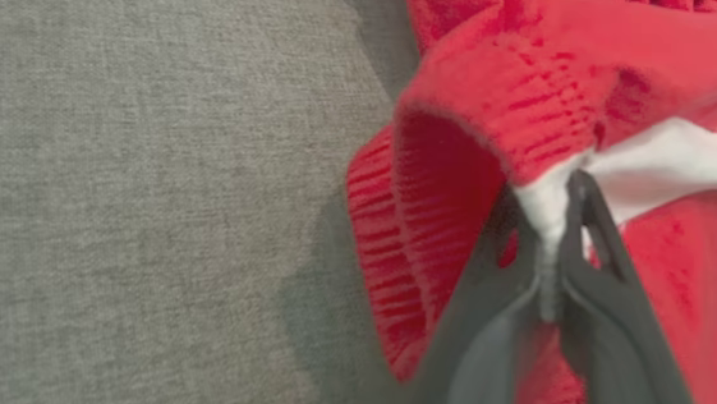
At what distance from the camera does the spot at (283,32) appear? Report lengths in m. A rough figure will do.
0.18 m

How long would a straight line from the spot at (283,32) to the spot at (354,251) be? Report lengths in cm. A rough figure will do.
7 cm

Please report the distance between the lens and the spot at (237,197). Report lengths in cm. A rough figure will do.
15 cm

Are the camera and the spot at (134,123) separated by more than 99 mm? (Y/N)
Y

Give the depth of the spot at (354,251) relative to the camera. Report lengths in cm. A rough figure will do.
16 cm

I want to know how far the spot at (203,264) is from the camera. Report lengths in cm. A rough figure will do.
15 cm

